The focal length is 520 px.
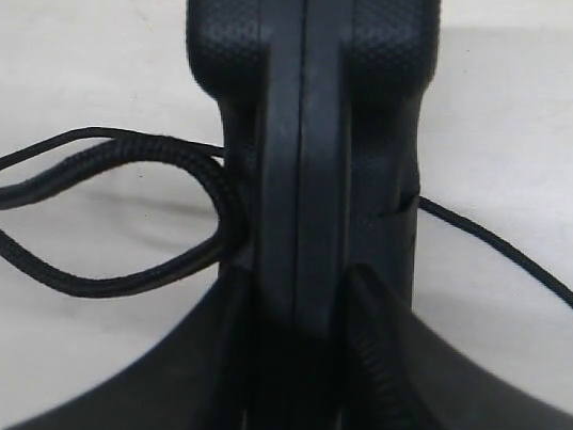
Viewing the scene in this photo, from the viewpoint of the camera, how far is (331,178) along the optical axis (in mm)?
112

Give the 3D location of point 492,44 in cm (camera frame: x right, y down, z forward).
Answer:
(11.7, -9.7, 29.8)

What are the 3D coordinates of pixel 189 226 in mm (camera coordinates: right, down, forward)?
(-64, 8, 346)

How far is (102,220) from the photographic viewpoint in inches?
14.27

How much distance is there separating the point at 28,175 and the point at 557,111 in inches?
13.60

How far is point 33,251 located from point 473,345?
0.297 meters

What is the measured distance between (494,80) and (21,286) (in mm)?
340

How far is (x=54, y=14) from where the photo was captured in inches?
14.72

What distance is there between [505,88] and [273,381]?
24.4 cm

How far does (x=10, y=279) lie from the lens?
14.97 inches

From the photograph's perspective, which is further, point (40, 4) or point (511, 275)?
point (40, 4)

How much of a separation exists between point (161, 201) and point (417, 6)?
0.878ft

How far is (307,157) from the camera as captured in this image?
112mm

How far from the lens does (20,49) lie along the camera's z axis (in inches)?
15.01

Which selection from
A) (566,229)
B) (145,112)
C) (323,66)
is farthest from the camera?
(145,112)

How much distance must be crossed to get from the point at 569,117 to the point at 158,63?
0.834 feet

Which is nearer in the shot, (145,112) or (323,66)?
(323,66)

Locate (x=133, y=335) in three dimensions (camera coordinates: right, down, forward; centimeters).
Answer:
(-10.1, 7.9, 35.4)

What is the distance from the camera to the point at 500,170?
11.65 inches

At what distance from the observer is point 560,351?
11.37 inches

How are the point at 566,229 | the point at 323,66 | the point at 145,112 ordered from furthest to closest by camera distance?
the point at 145,112
the point at 566,229
the point at 323,66

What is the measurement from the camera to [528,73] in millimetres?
292

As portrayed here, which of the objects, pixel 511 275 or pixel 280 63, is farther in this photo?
pixel 511 275
